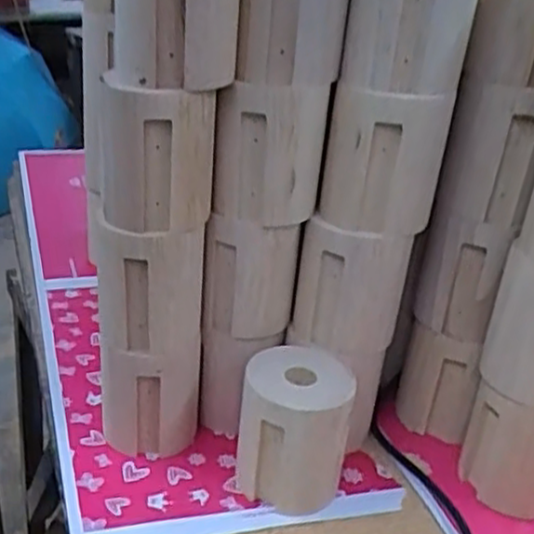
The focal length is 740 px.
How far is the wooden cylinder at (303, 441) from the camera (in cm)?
55.6
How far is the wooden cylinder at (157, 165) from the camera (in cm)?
53.7
